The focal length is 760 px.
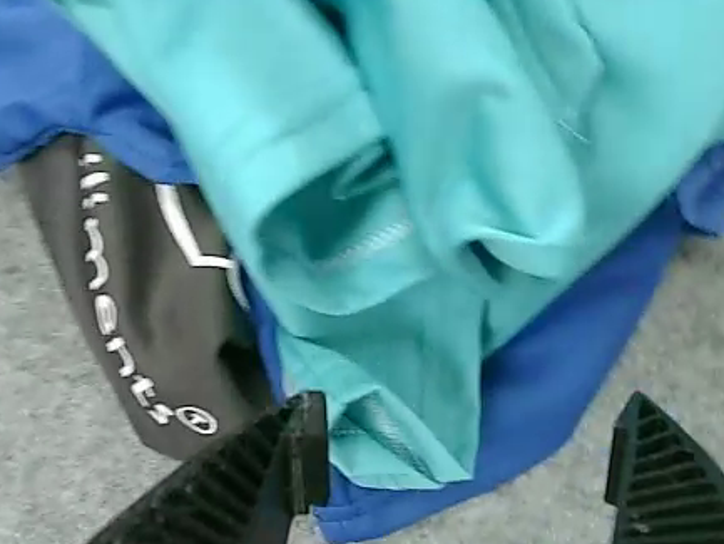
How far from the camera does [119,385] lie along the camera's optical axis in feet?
0.803

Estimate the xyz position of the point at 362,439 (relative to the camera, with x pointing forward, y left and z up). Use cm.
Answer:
(20.7, 0.0, -4.6)

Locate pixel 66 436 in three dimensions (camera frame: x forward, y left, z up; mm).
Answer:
(262, 101, -56)

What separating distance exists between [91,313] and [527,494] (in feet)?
0.507

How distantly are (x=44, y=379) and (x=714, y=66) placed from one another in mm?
221

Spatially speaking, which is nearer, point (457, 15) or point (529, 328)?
point (457, 15)

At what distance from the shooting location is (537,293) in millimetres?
202

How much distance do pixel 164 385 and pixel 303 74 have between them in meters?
0.118

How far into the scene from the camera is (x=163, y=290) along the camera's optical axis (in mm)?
230

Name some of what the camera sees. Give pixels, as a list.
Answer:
- teal shirt [520,72]

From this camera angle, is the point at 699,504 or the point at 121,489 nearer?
the point at 699,504

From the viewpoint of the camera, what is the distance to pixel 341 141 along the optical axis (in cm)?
16.3

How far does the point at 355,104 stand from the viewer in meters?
0.164

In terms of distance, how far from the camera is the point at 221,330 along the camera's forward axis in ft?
0.742

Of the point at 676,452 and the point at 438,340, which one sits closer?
the point at 676,452

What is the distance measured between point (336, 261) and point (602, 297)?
92mm

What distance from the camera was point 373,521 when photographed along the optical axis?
0.245 metres

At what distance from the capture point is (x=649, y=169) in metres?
0.172
